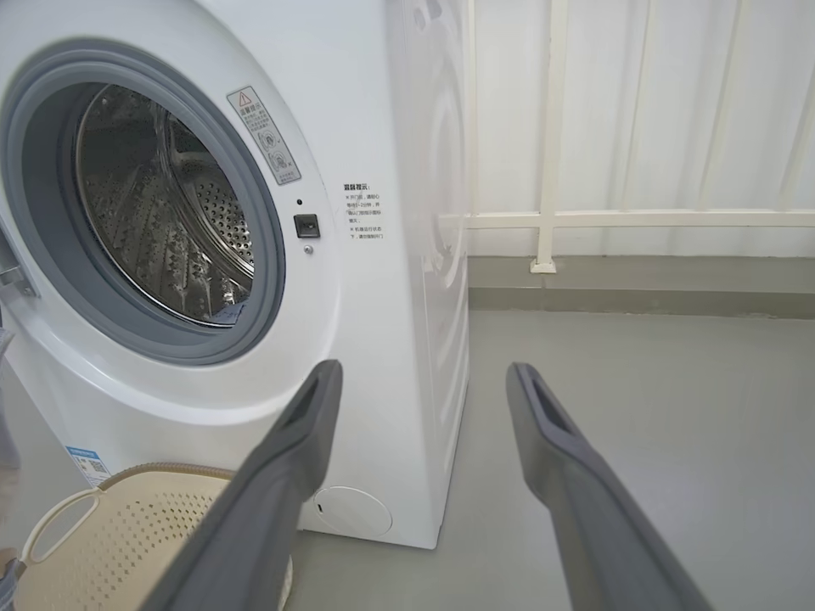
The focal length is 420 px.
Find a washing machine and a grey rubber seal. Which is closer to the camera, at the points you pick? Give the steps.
Washing machine: at (96, 213), depth ≈ 50.1 cm
Grey rubber seal: at (62, 77), depth ≈ 34.2 cm
Comparison: 34.2 < 50.1
Closer: grey rubber seal
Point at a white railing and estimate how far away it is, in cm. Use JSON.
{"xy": [783, 215], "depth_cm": 96.3}
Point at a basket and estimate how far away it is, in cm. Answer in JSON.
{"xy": [100, 569], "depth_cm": 50.7}
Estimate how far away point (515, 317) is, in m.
1.068
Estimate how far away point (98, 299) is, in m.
0.483
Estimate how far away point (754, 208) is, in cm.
101.7
